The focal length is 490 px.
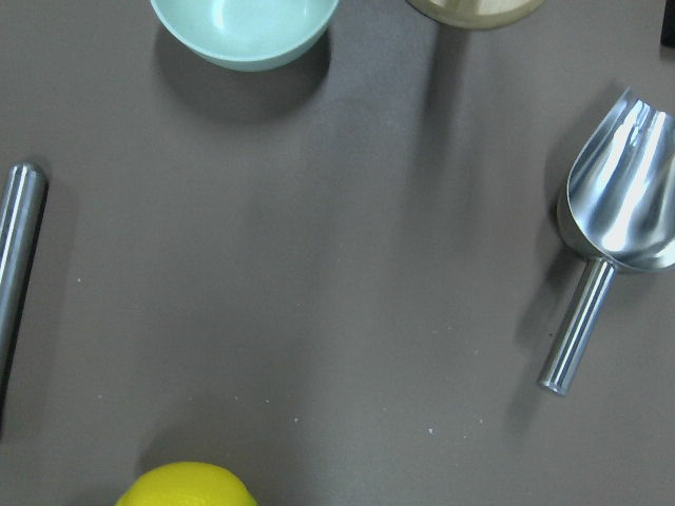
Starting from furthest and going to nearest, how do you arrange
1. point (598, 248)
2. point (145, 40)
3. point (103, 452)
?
point (145, 40) → point (103, 452) → point (598, 248)

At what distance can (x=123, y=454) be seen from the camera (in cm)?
34.7

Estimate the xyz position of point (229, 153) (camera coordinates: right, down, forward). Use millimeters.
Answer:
(-83, -74, 369)

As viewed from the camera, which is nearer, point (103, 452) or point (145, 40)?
point (103, 452)

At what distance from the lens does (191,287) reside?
35.9 cm

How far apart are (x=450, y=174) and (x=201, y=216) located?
0.190m

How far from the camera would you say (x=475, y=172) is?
372 mm

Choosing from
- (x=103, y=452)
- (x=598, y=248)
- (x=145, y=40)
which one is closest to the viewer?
(x=598, y=248)

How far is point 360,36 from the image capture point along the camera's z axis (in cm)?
38.1

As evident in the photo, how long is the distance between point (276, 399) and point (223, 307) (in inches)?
3.04

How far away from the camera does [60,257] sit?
0.359m

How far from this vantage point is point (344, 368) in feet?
1.166

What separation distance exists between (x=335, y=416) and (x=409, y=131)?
0.220m

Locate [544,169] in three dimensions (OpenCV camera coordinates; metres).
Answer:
(0.157, -0.063, 0.373)

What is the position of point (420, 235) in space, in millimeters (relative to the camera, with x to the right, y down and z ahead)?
(61, -12, 366)

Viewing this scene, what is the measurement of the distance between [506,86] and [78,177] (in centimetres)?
33.4

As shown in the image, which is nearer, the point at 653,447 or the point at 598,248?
the point at 598,248

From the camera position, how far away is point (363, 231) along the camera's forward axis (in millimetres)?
365

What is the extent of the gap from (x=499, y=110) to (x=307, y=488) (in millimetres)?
316

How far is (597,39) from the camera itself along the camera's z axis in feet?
1.261

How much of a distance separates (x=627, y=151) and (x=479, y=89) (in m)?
0.116

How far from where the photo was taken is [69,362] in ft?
1.154
